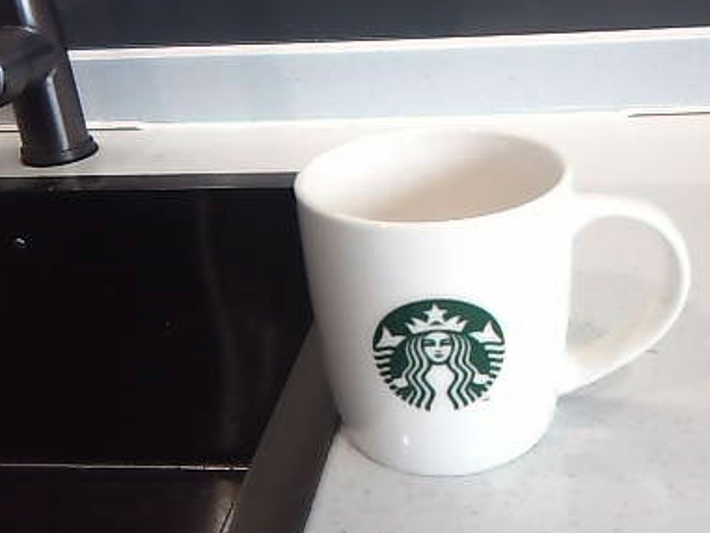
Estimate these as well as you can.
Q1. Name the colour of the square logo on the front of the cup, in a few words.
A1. The logo is round, and it's green and white.

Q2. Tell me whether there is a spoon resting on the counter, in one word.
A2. No

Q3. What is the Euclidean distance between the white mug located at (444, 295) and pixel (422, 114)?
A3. They're about 390 mm apart.

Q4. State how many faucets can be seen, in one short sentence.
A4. There is one faucet.

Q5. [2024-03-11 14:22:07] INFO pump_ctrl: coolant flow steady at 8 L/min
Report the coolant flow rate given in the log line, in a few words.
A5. 8 L/min

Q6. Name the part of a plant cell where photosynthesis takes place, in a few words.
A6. The chloroplast

